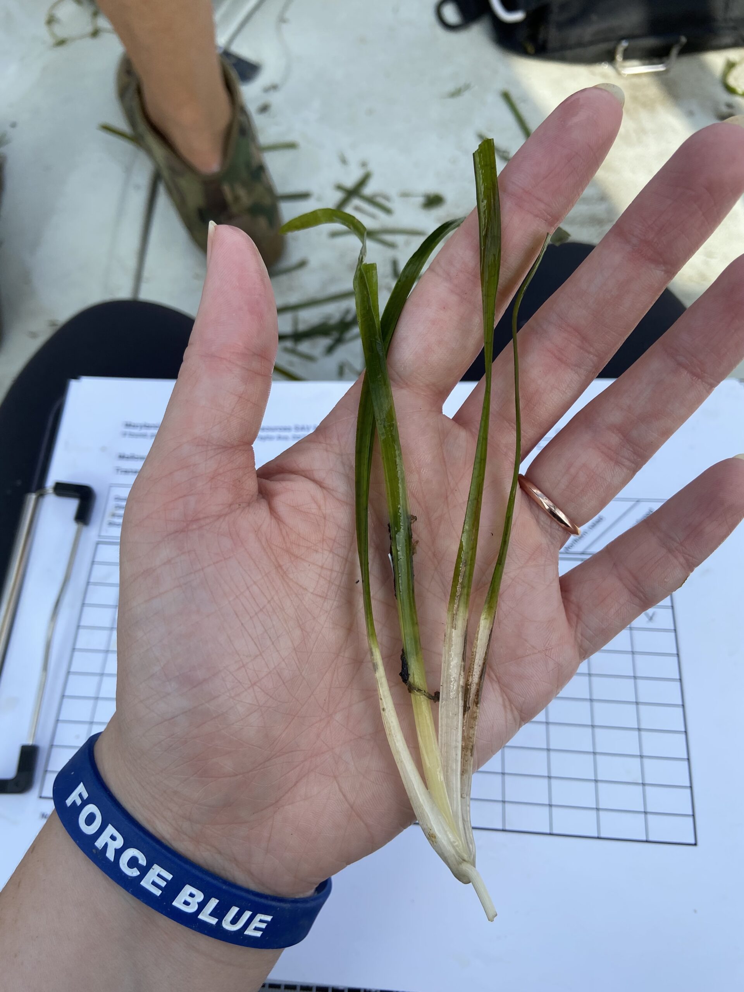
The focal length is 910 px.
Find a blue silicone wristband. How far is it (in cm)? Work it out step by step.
Pixel: (172, 869)
Edges: (52, 792), (297, 942)
Apparent size = √((297 − 52)² + (942 − 792)²) = 287 px
Real size ≈ 5.6 cm
Distance = focal length × real size / apparent size = 910 × 5.6 / 287 = 17.8 cm
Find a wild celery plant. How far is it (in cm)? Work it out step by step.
Pixel: (379, 419)
Edges: (480, 145), (492, 918)
Apparent size = √((492 − 480)² + (918 − 145)²) = 773 px
Real size ≈ 15.9 cm
Distance = focal length × real size / apparent size = 910 × 15.9 / 773 = 18.7 cm
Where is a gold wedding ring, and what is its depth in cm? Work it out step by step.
Pixel: (548, 506)
Edges: (519, 478), (578, 534)
Apparent size = √((578 − 519)² + (534 − 478)²) = 81 px
Real size ≈ 1.8 cm
Distance = focal length × real size / apparent size = 910 × 1.8 / 81 = 20.2 cm
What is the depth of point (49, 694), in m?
0.23
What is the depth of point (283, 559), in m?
0.18
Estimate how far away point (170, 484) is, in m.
0.17
